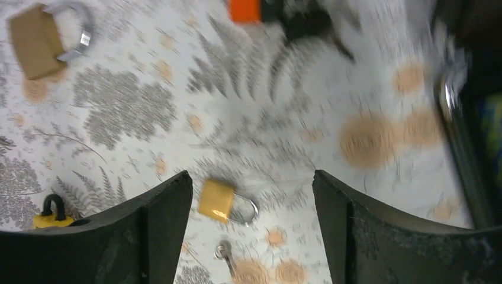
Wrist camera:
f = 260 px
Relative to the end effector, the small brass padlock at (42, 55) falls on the left.
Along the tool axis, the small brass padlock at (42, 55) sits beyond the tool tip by 16.1 centimetres.
